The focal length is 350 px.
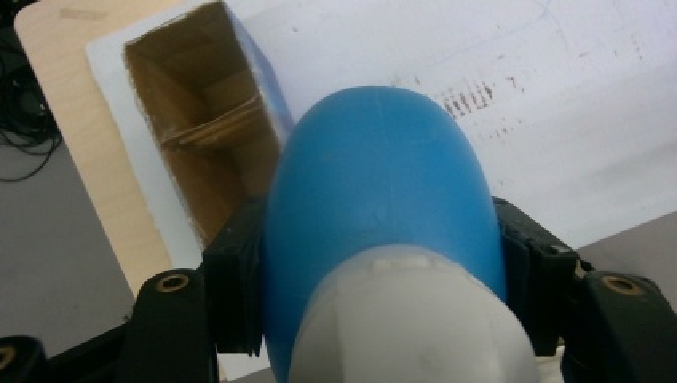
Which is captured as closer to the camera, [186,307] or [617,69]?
[186,307]

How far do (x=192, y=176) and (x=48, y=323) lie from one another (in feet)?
4.332

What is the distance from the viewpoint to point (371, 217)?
75mm

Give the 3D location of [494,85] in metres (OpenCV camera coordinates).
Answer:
(0.203, -0.140, 0.451)

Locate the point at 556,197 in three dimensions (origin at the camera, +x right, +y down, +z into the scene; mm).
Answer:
(289, 7, 457)

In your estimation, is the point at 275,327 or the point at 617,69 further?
the point at 617,69

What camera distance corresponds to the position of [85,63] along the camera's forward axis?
0.482 m

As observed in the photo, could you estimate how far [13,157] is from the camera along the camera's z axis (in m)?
1.172

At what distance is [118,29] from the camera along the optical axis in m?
0.475

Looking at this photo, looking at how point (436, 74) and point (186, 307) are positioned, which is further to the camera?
point (436, 74)

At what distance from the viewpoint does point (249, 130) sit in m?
0.388

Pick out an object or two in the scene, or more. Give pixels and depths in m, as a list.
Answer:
- bottle [376,184]: 0.079 m

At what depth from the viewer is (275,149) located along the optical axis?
0.461 m

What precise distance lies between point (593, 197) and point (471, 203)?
1.575 feet

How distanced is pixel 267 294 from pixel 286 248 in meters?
0.012

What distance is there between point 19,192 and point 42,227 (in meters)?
0.141

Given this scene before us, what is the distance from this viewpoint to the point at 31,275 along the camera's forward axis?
119.7 cm

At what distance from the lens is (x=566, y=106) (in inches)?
17.69
